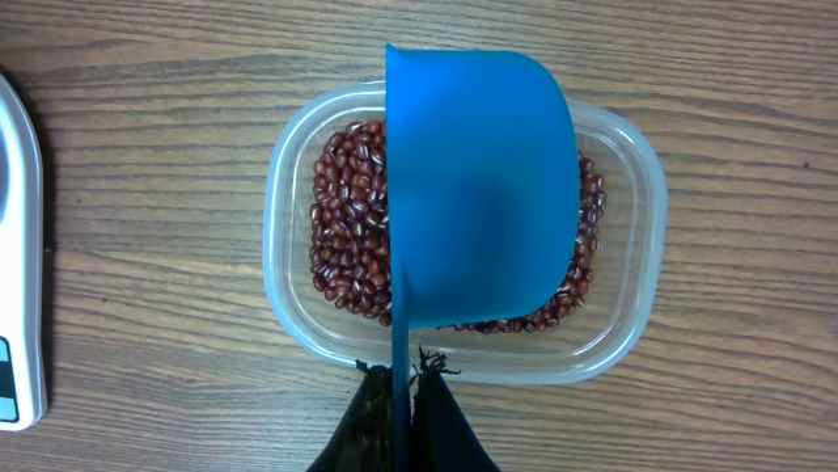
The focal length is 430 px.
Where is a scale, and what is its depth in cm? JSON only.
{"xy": [21, 175], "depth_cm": 21.8}
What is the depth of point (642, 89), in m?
0.230
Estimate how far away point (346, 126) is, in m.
0.185
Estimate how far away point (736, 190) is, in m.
0.237
